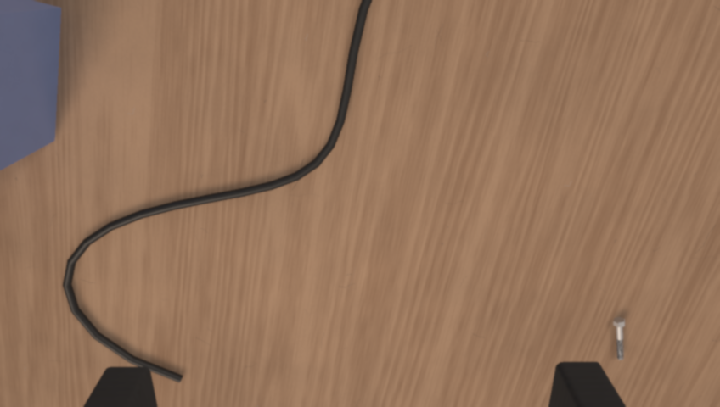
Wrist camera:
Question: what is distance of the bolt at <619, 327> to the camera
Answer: The distance between the lens and the bolt at <619, 327> is 0.255 m.

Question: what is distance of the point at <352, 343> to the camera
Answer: The distance between the lens and the point at <352, 343> is 0.260 m.

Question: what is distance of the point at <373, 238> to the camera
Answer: The distance between the lens and the point at <373, 238> is 0.239 m.

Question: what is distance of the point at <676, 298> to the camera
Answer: The distance between the lens and the point at <676, 298> is 0.253 m.

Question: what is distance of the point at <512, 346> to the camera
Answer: The distance between the lens and the point at <512, 346> is 0.262 m.

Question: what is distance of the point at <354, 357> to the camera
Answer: The distance between the lens and the point at <354, 357> is 0.263 m.

